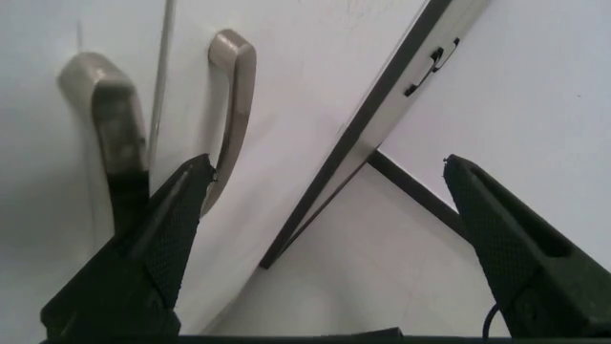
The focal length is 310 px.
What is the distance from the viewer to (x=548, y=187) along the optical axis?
0.950 m

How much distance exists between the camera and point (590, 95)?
79.8 centimetres

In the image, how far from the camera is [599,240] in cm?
95.0
